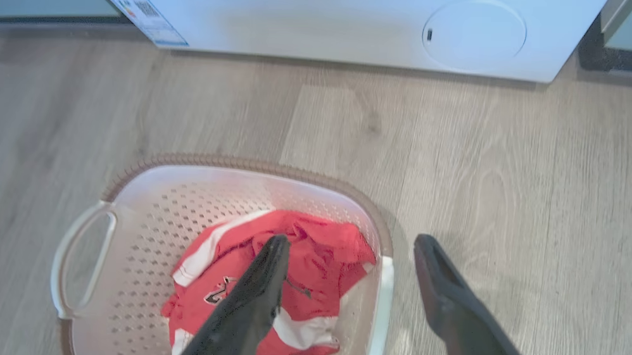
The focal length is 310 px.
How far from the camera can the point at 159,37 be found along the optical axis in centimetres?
51.2

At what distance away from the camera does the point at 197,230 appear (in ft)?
1.353

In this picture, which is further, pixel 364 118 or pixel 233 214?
pixel 364 118

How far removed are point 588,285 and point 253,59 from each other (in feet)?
1.826

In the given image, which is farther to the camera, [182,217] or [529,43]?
[182,217]

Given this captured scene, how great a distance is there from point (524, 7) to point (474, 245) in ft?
0.843

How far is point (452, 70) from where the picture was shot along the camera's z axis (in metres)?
0.394

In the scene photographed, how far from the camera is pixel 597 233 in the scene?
0.327m

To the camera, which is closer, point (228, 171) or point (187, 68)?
point (228, 171)

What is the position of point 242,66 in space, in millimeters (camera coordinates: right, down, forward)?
(-118, -180, 526)

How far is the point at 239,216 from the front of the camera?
0.398 m

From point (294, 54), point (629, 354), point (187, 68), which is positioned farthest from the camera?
point (187, 68)

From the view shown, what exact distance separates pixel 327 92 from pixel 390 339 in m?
0.349

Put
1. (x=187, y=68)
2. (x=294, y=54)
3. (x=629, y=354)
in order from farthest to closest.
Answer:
(x=187, y=68) > (x=294, y=54) > (x=629, y=354)

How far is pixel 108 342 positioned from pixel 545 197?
50.9cm

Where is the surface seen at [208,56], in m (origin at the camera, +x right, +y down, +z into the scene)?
(-0.181, -0.204, 0.552)

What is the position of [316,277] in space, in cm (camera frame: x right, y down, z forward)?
(0.1, 11.0, 34.0)

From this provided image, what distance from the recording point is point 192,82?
1.785 ft

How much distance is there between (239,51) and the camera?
19.32 inches

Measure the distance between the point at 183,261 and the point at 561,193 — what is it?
471 millimetres

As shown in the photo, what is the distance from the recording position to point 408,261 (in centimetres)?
37.4

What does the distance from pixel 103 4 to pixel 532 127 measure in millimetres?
633

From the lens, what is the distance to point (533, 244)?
0.342m
